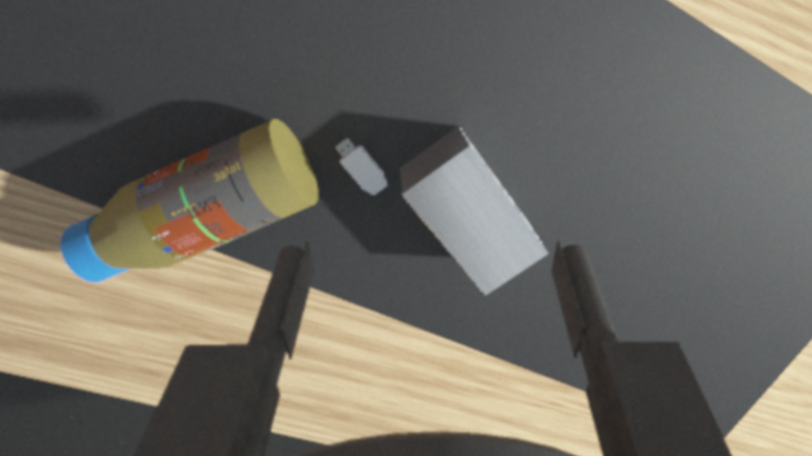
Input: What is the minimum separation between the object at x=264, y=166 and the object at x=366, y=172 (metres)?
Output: 0.015m
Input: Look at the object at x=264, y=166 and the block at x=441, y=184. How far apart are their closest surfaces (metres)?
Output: 0.041m
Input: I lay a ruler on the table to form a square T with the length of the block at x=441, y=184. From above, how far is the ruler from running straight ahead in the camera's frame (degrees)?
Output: 53°
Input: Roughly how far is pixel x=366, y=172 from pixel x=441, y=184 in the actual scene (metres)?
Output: 0.048m
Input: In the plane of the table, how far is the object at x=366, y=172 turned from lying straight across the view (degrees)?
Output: 53°
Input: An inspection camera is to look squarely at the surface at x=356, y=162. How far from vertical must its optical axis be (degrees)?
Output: 1°
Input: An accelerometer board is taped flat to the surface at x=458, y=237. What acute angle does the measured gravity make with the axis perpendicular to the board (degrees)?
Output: 0°
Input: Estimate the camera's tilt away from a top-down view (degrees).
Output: 26°
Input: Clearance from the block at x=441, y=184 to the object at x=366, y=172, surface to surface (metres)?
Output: 0.009m
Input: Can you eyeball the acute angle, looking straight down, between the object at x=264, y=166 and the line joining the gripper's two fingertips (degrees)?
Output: 23°
